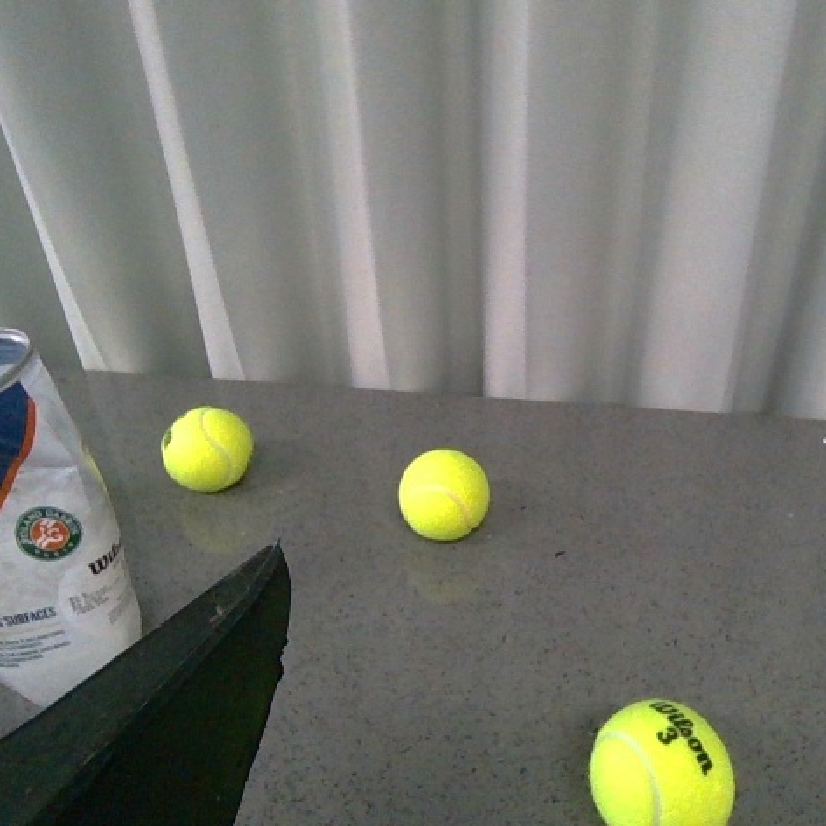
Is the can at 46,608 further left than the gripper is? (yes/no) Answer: yes
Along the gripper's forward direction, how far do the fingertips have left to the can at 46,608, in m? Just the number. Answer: 0.166
